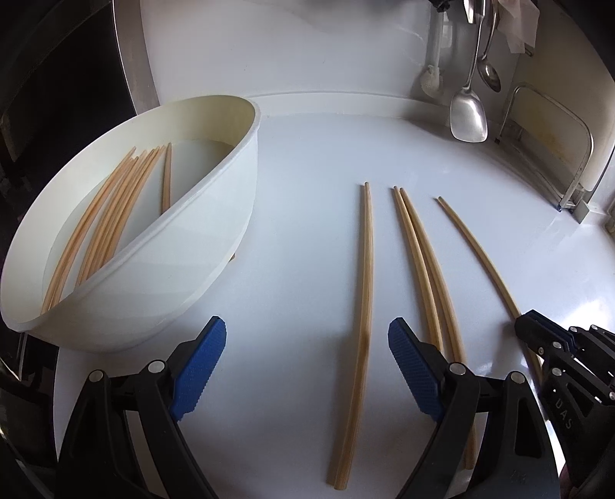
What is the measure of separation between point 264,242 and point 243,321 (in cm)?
6.3

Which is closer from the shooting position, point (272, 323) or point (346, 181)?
point (272, 323)

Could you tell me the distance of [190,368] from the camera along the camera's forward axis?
72mm

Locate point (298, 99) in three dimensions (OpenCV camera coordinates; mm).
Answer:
(-14, -253, 319)

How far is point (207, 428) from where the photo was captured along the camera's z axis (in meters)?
0.10

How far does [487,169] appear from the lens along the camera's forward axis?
258 mm

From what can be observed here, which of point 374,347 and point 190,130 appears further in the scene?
point 190,130

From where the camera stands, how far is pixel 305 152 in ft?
0.83

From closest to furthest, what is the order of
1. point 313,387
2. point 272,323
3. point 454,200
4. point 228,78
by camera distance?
point 313,387 → point 272,323 → point 454,200 → point 228,78

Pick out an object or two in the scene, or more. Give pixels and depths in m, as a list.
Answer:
- white bowl (215, 245): 0.119 m

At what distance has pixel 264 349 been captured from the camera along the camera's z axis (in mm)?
126

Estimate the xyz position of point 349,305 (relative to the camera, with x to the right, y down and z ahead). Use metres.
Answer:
(0.026, 0.030, 0.142)

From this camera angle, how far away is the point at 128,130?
8.07 inches

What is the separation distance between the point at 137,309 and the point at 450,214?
24.7 centimetres

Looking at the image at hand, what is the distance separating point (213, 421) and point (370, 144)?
318 millimetres

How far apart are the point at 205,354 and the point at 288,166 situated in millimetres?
202

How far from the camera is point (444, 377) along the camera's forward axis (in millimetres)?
65

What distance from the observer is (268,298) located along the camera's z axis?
145 millimetres
